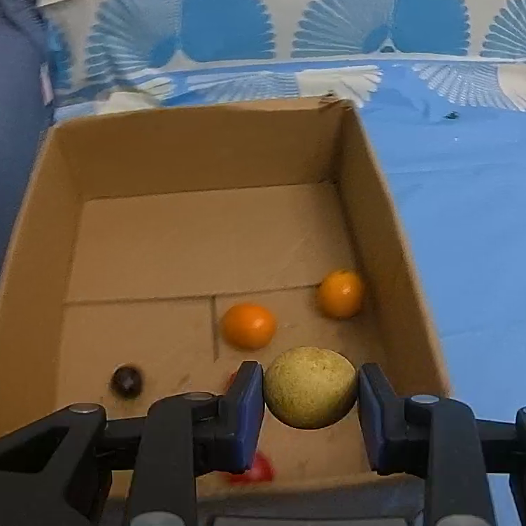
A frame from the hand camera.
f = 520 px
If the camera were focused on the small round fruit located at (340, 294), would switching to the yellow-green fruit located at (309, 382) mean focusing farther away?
no

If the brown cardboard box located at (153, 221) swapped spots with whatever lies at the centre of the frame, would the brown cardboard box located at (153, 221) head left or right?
right

